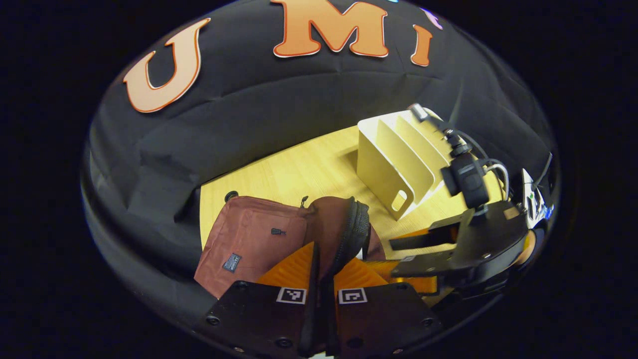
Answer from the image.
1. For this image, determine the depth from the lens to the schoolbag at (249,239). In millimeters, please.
About 327 millimeters from the camera.
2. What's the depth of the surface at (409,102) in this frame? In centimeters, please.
Roughly 58.6 centimeters from the viewpoint.
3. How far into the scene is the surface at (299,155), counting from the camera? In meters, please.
0.586 meters, roughly.
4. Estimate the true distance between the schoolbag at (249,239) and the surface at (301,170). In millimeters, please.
Around 307 millimeters, point to point.
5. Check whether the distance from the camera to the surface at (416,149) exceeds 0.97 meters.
Nope.
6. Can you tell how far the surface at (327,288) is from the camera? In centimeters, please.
That's 7.6 centimeters.
